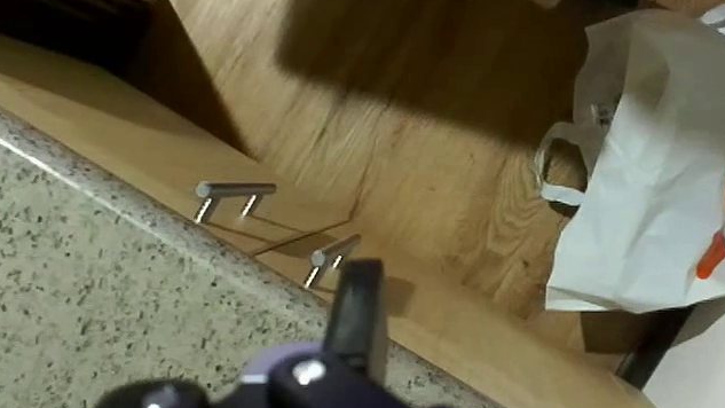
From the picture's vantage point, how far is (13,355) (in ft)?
1.370

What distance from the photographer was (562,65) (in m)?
1.184

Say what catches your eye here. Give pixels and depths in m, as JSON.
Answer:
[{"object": "white shopping bag", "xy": [668, 187], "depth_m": 0.907}]

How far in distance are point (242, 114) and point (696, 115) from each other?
63.5 centimetres

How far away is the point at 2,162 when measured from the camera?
0.417 m

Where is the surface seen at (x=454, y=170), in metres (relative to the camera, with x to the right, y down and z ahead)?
(0.133, -0.049, 1.201)

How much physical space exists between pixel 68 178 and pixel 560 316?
901mm

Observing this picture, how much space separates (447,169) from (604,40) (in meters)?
0.320

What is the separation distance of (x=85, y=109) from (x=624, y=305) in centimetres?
60.9

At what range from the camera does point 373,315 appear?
0.135 meters

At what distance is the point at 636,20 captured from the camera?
925 millimetres

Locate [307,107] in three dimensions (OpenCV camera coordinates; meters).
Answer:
(-0.076, -0.138, 1.220)

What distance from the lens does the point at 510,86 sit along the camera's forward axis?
1.192m

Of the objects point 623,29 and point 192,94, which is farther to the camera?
point 192,94

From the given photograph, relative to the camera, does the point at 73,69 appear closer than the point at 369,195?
Yes

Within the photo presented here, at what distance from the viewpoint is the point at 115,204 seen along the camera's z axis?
413 millimetres

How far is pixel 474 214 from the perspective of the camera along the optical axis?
3.935 ft

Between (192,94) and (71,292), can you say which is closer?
(71,292)
